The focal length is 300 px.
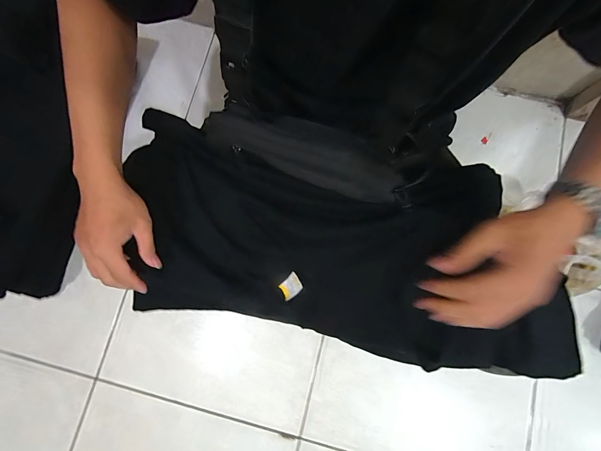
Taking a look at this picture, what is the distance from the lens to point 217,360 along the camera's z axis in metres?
0.58

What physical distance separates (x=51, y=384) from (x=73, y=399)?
5.3 cm

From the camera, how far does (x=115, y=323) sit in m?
0.59

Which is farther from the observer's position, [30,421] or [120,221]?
[30,421]

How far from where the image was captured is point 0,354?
22.89 inches

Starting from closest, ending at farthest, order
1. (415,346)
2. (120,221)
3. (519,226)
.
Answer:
(519,226) < (120,221) < (415,346)

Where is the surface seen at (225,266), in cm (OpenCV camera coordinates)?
(-12.4, 6.8, 50.6)

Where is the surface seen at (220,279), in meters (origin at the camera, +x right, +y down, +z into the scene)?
(-0.135, 0.092, 0.515)

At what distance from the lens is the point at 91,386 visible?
570mm

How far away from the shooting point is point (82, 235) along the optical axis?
1.161 ft

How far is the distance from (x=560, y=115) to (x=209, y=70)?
29.86 inches

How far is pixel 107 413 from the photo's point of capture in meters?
0.56

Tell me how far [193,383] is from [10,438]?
33.7cm

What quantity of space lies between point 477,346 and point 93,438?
26.09 inches

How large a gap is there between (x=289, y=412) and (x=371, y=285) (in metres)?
0.30

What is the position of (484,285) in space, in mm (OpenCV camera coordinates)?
(176, 57, 293)

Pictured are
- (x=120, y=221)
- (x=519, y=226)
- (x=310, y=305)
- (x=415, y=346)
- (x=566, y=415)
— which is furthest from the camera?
(x=566, y=415)

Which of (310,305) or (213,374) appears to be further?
(213,374)

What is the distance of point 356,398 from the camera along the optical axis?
563mm

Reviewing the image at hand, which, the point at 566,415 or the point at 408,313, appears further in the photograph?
the point at 566,415

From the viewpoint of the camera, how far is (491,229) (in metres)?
0.31

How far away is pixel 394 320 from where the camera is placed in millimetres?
429

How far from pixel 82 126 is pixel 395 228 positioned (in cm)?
41.9
